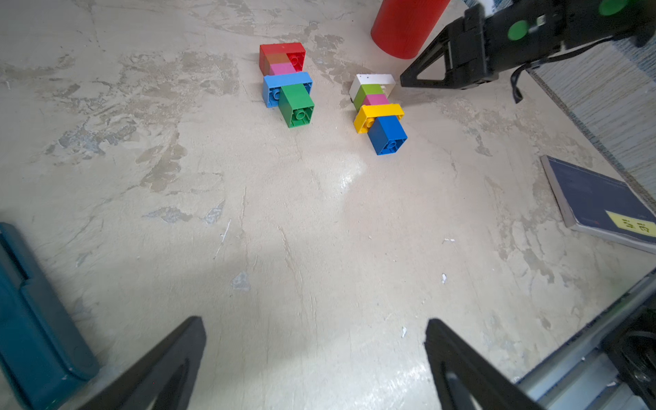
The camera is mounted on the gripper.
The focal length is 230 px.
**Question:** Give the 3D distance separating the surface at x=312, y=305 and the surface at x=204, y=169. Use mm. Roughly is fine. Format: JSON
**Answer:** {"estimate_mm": 175}

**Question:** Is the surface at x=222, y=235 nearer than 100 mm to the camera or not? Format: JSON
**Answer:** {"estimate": false}

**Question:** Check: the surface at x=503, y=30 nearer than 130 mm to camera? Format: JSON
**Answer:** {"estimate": false}

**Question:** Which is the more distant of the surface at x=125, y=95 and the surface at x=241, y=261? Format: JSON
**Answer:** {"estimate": "surface at x=125, y=95"}

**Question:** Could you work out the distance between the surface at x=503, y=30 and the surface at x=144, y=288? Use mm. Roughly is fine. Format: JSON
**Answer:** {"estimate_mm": 409}

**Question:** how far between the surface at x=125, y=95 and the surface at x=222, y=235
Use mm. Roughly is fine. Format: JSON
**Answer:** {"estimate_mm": 203}

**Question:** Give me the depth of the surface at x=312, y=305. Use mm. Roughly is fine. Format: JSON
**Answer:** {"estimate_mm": 222}

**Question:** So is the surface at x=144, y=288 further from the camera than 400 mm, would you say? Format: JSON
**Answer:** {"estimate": false}

